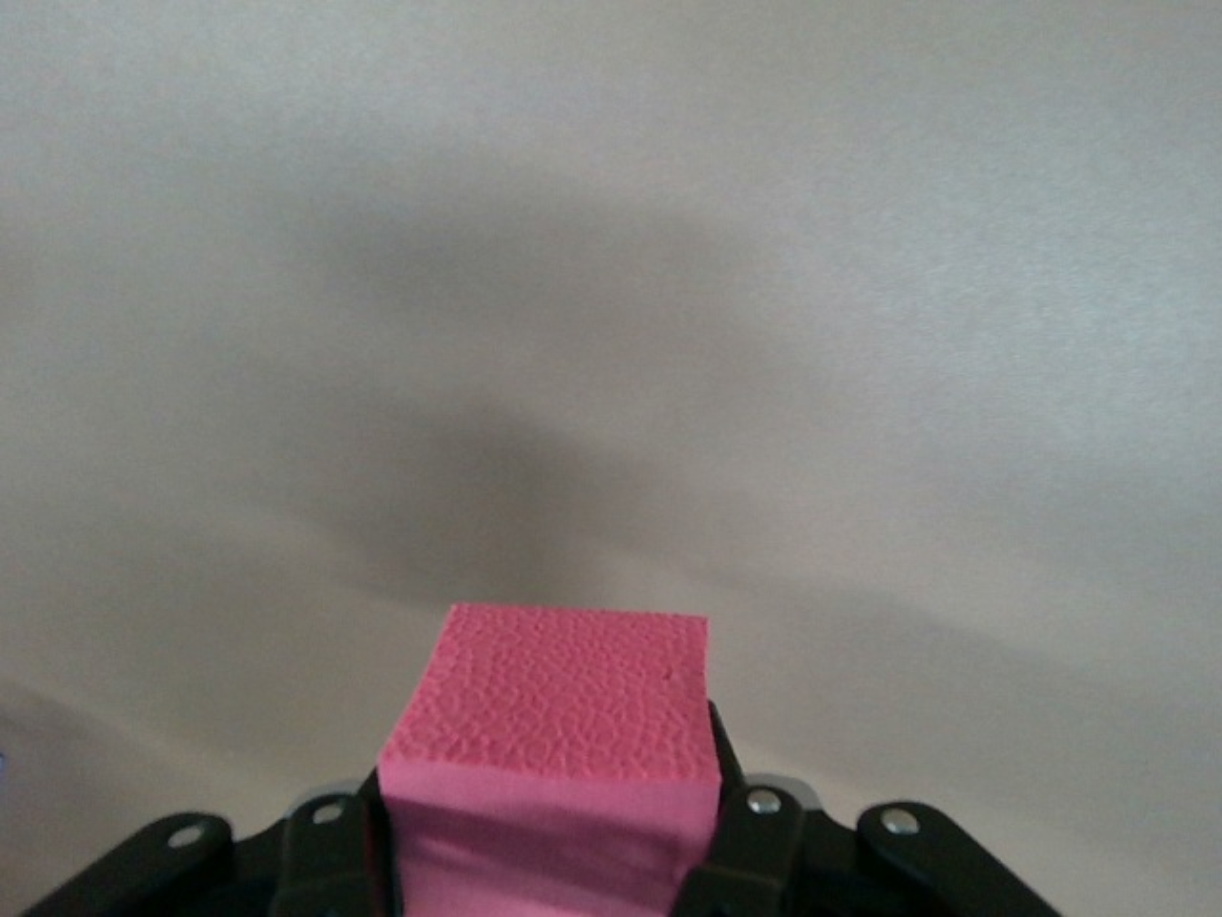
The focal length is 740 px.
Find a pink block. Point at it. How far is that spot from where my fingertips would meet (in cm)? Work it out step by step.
Where the fingertips would meet: pixel (566, 730), depth ~ 16.4 cm
Pink block: pixel (548, 774), depth ~ 11.5 cm
Forward = object depth - fingertip depth = 11.5 - 16.4 = -4.9 cm
Right of the fingertips ~ 0.0 cm
Down from the fingertips ~ -1.1 cm
Total distance = sqrt(forward**2 + right**2 + down**2) = sqrt((-4.9)**2 + 0.0**2 + (-1.1)**2) = 5.0 cm
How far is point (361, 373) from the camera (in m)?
0.270
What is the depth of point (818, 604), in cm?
26.6
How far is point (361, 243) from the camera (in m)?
0.257
